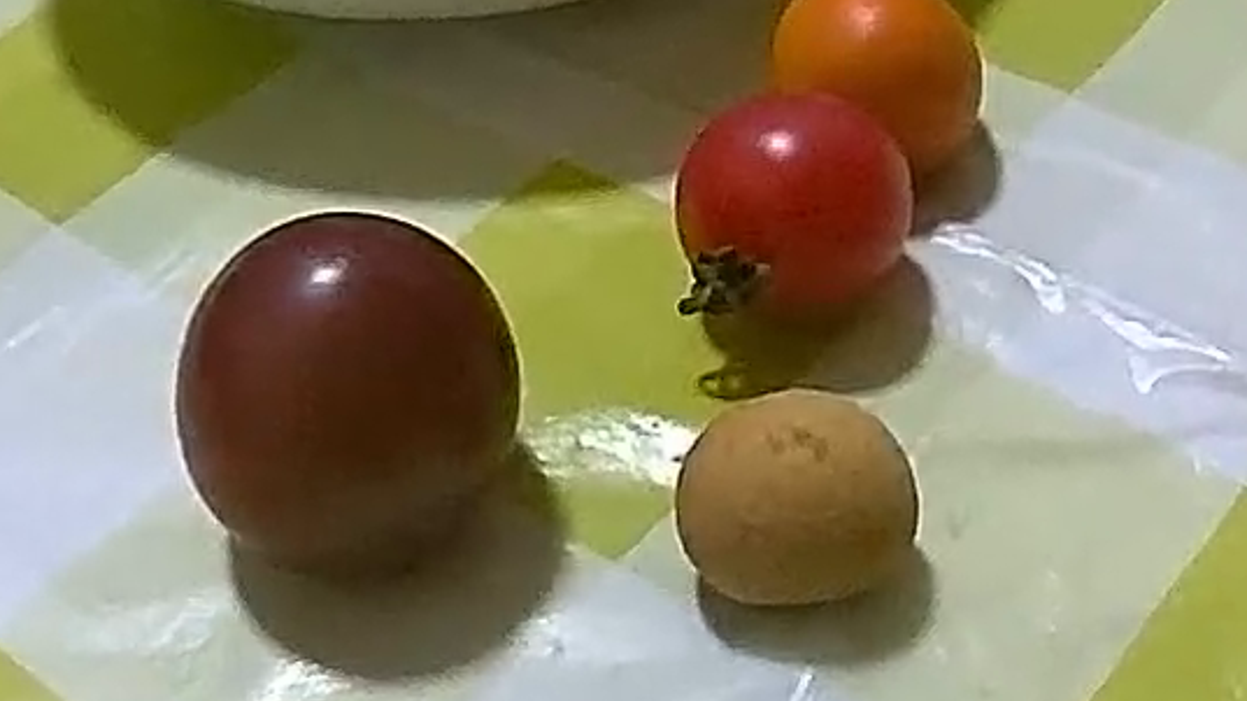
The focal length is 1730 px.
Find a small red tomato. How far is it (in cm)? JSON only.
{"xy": [792, 196], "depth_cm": 21.1}
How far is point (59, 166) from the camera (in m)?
0.257
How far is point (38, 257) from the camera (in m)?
0.244
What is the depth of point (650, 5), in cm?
27.2
